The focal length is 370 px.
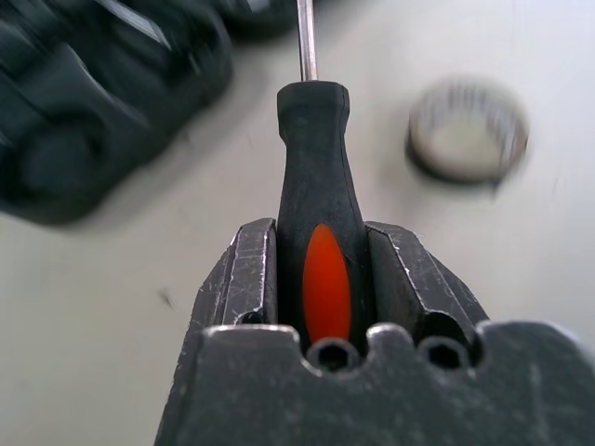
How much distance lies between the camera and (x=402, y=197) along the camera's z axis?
0.528ft

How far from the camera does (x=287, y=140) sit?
97 millimetres

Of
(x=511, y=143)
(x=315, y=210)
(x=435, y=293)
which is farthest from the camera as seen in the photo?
(x=511, y=143)

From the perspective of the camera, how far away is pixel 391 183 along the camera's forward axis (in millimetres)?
164

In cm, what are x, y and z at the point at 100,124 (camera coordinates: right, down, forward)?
(-8.6, -4.4, 16.7)

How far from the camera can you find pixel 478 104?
16.8 centimetres

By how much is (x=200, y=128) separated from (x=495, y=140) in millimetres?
139

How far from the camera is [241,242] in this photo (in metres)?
0.080

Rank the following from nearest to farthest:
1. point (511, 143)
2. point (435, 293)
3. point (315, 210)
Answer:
point (435, 293)
point (315, 210)
point (511, 143)

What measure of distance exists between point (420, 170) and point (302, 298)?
0.360 feet

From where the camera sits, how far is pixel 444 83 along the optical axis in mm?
179

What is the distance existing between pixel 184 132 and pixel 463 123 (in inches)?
5.24

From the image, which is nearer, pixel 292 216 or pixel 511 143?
pixel 292 216

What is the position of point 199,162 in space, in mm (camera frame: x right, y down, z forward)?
(-44, -29, 179)

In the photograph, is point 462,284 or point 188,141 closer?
point 462,284

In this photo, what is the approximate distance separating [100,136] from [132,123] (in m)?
0.016

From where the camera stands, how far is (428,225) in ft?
0.510

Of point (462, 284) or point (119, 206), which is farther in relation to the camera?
point (119, 206)

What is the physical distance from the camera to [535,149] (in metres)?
0.162

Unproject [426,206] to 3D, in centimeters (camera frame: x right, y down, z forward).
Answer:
(5.8, -0.6, 15.9)

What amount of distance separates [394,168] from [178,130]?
0.107 meters

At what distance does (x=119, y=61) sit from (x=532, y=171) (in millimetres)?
205

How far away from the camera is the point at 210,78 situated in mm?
183
